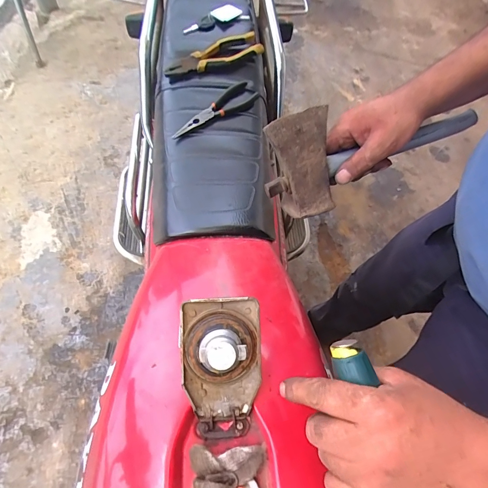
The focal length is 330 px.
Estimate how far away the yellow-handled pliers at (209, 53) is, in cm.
64.8
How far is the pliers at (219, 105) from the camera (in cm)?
61.0
